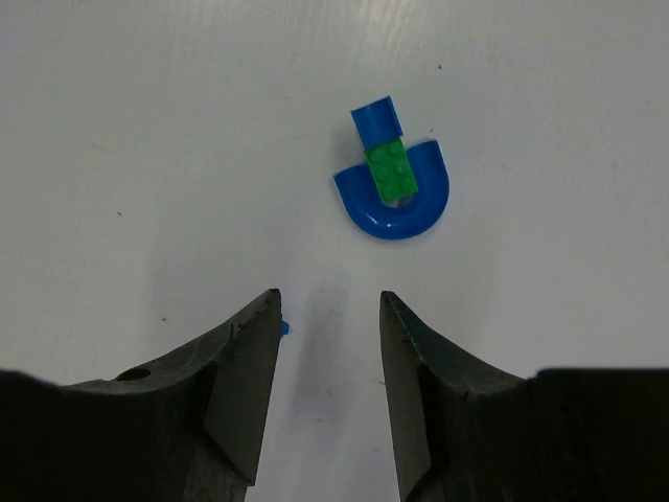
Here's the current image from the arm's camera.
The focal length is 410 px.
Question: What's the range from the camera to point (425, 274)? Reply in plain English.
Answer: In this image, the depth of point (425, 274) is roughly 21.4 cm.

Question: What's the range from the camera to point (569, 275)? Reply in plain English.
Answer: In this image, the depth of point (569, 275) is roughly 21.9 cm.

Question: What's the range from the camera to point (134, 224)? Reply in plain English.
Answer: In this image, the depth of point (134, 224) is roughly 19.8 cm.

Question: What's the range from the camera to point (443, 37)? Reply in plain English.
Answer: In this image, the depth of point (443, 37) is roughly 17.9 cm.

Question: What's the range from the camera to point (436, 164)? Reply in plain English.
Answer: In this image, the depth of point (436, 164) is roughly 18.2 cm.

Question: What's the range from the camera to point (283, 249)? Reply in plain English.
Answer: In this image, the depth of point (283, 249) is roughly 20.6 cm.

